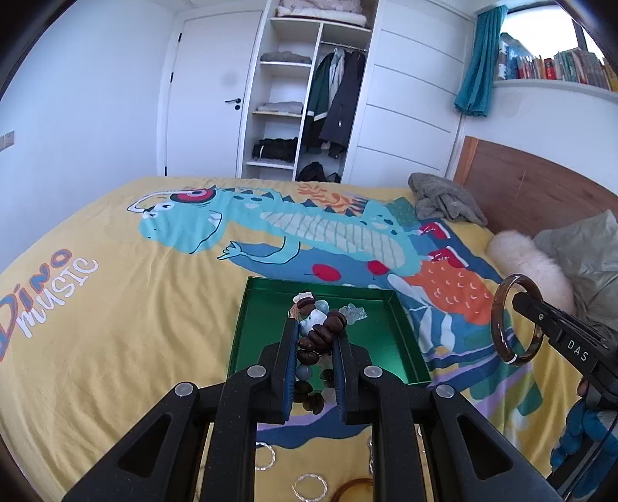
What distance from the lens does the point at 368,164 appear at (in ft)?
4.803

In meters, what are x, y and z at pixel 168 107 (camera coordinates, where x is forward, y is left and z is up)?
(1.641, 1.438, 1.537)

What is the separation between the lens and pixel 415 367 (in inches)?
13.87

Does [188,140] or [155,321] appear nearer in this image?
[155,321]

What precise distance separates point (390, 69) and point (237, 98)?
1.309m

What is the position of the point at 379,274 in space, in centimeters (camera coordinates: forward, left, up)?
(55.4, -15.6, -2.7)

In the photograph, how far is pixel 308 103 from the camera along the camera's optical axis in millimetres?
1318

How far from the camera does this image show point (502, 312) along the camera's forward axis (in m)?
0.130

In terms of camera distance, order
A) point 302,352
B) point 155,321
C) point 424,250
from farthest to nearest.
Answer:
1. point 424,250
2. point 155,321
3. point 302,352

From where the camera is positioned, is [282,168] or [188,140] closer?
[282,168]

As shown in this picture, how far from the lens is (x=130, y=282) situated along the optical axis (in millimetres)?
393

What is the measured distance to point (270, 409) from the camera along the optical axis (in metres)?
0.061

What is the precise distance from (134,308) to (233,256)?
0.255m

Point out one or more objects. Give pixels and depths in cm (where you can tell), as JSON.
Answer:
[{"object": "green tray", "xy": [406, 340], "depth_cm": 40.2}, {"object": "brown bangle", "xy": [352, 489]}]

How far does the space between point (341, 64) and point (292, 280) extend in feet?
5.198

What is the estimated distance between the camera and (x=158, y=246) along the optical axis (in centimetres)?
50.1

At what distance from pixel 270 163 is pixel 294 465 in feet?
5.535

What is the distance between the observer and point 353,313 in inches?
5.09
